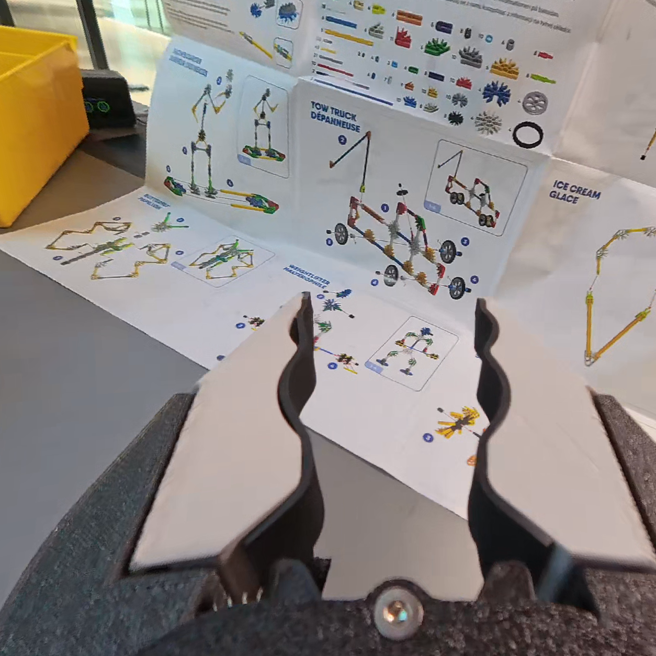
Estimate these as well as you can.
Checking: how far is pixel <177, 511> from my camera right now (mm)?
Roughly 72 mm from the viewpoint.
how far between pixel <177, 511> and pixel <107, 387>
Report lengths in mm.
Roughly 231 mm in a straight line.
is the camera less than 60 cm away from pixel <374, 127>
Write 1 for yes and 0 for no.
1
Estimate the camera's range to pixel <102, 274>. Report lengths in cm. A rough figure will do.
It's about 37 cm away.
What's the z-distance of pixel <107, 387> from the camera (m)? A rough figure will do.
It's about 0.28 m away.
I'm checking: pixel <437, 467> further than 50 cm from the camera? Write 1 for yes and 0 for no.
0
